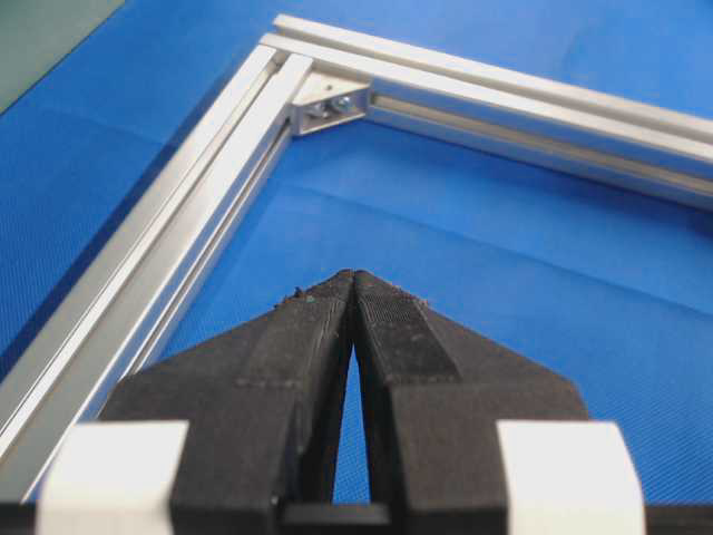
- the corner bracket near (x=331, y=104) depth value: 34 centimetres
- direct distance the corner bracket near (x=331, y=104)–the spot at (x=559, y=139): 11 centimetres
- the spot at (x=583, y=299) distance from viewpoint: 29 centimetres
